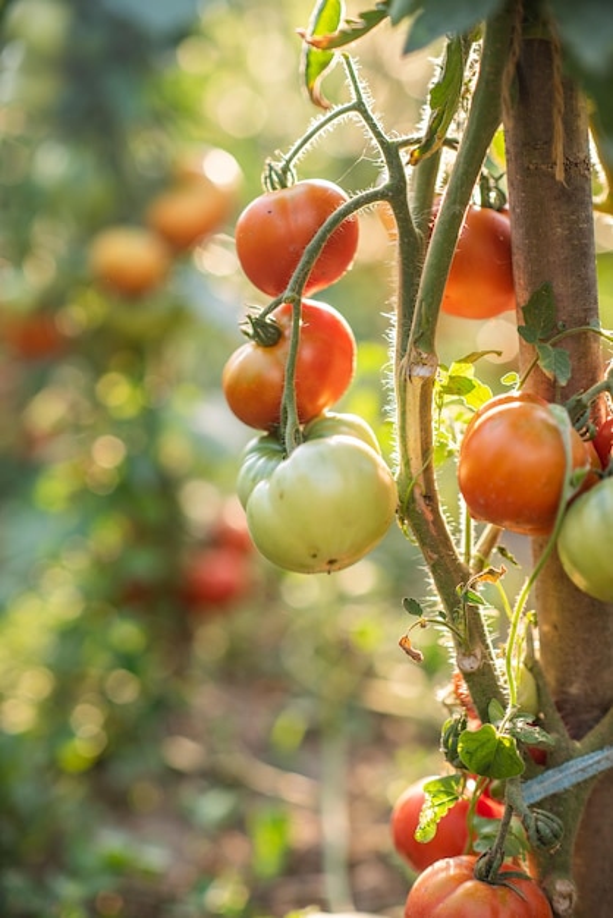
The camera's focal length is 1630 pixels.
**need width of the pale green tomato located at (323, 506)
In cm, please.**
7.3 centimetres

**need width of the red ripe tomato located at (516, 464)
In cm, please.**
6.4 centimetres

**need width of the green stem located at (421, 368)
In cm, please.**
1.8 centimetres

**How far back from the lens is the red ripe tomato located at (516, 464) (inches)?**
30.0 inches

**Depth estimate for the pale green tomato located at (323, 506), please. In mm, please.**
771 millimetres

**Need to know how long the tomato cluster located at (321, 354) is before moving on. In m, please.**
0.198 metres

